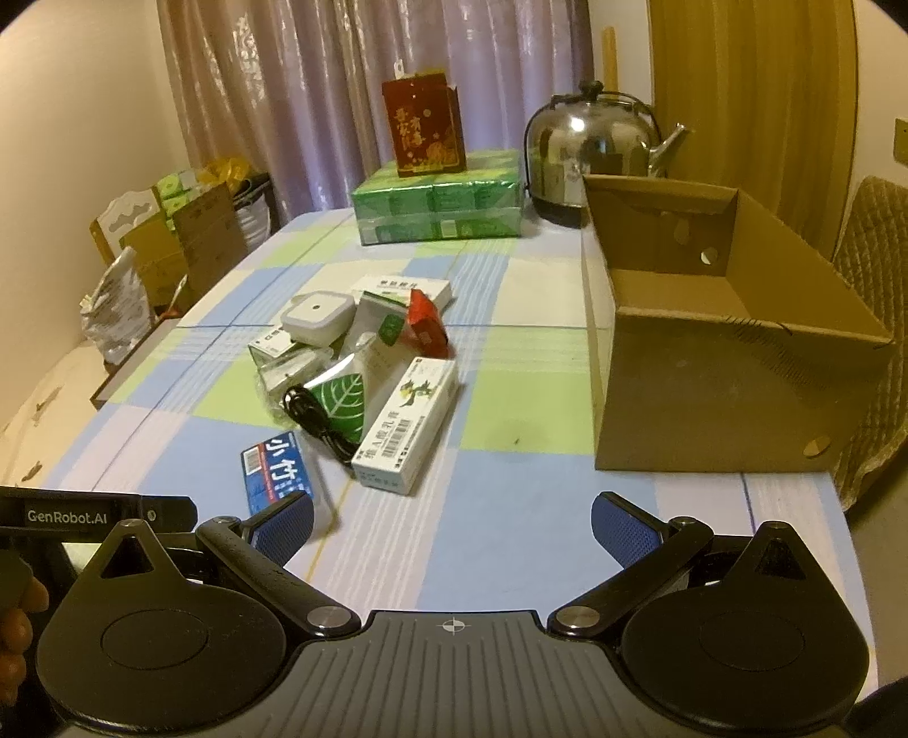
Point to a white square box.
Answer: (x=316, y=309)
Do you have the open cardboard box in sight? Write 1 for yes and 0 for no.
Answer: 1
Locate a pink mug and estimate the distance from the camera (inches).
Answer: The camera can't see the pink mug from here.
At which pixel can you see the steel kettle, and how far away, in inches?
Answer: (x=591, y=152), 21.7 in
